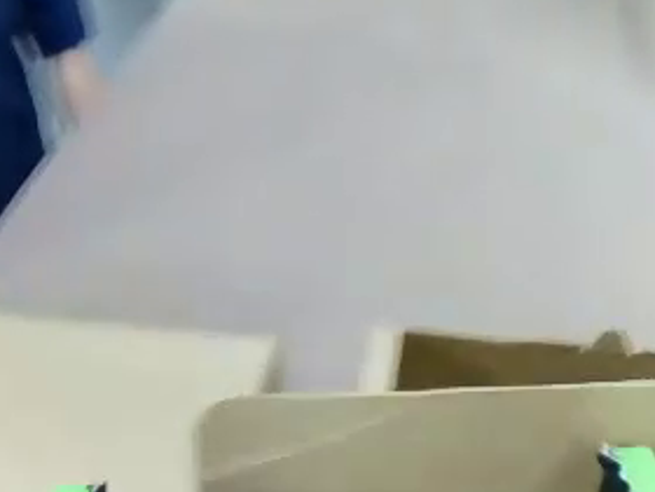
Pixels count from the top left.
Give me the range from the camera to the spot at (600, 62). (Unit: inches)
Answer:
29.7 in from the camera.
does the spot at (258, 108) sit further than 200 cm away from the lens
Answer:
No.
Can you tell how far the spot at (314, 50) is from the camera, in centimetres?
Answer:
About 79.2 cm from the camera.
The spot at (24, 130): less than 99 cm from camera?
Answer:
Yes.
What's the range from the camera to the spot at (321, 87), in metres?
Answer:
About 0.740 m.
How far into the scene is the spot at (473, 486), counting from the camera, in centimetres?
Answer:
16.6 cm, roughly.
